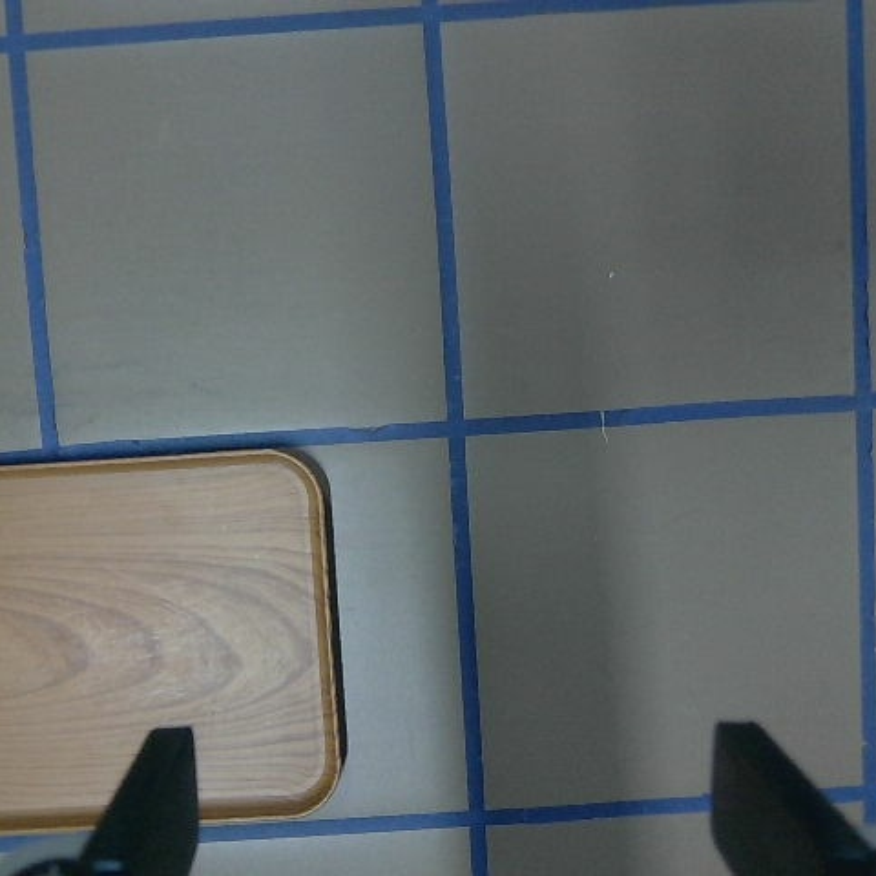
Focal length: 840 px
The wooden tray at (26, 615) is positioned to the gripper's left.
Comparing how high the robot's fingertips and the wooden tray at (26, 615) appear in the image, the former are lower.
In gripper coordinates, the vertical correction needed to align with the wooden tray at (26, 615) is 9 centimetres down.
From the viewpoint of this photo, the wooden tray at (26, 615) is 51 centimetres away.
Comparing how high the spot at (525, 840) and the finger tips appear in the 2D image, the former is lower.
